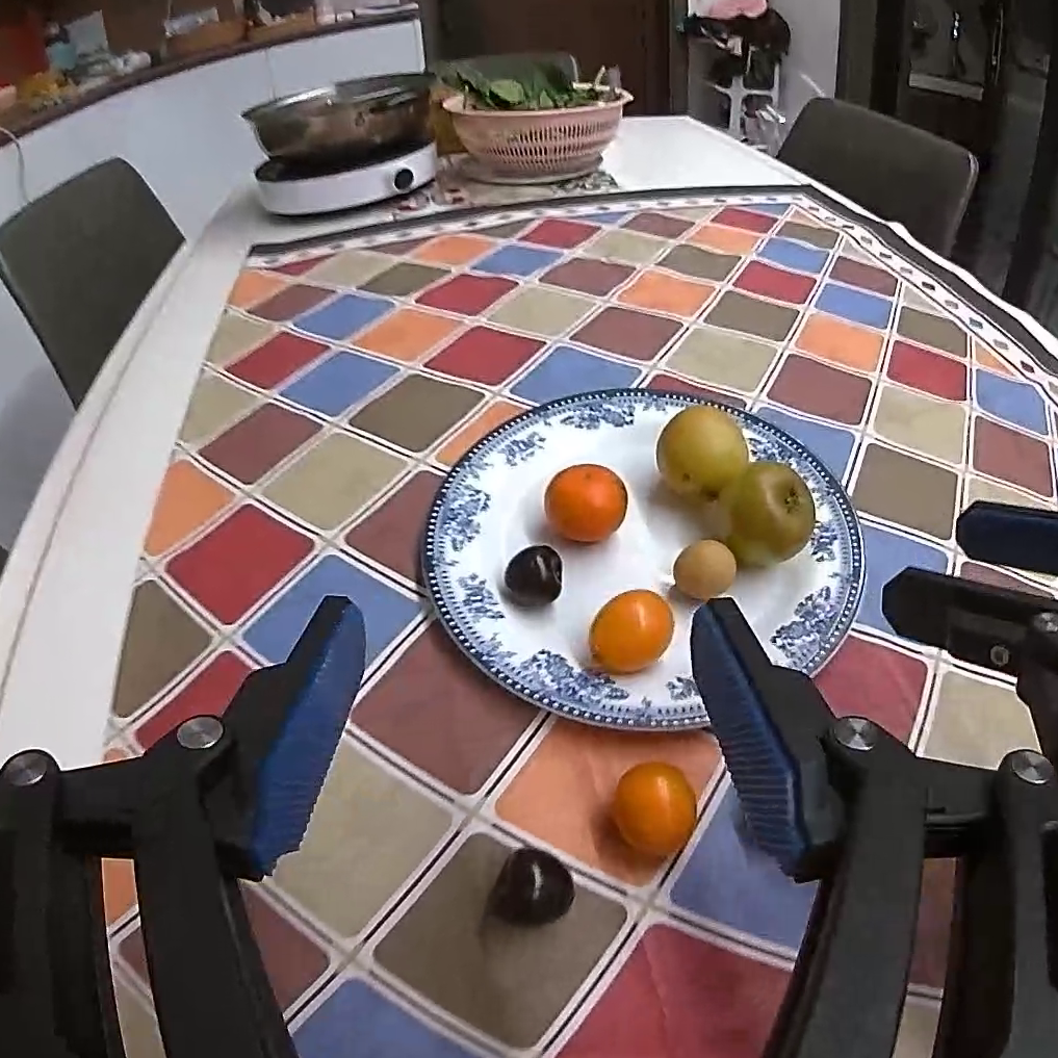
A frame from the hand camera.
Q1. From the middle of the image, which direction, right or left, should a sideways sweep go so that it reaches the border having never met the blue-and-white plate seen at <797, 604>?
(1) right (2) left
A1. (2)

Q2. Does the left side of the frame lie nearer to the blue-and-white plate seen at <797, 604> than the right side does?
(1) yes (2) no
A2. (2)

